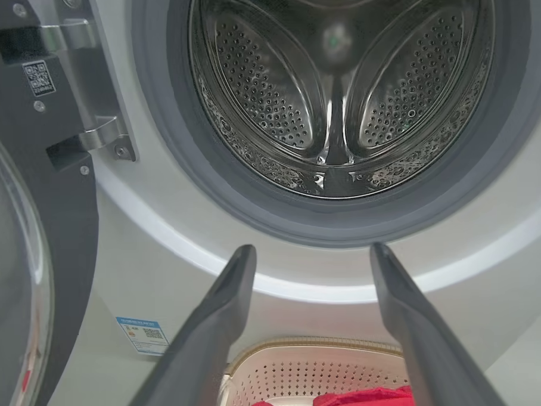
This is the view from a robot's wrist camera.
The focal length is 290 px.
| larger camera distance the spot at pixel column 370, row 322 or the spot at pixel column 247, row 81 | The spot at pixel column 247, row 81 |
| the spot at pixel column 524, row 12 distance from the perforated steel drum at pixel column 336, row 92 | 0.356 meters |
| depth order the spot at pixel column 515, row 182 vs the perforated steel drum at pixel column 336, row 92 - farther | The perforated steel drum at pixel column 336, row 92 |
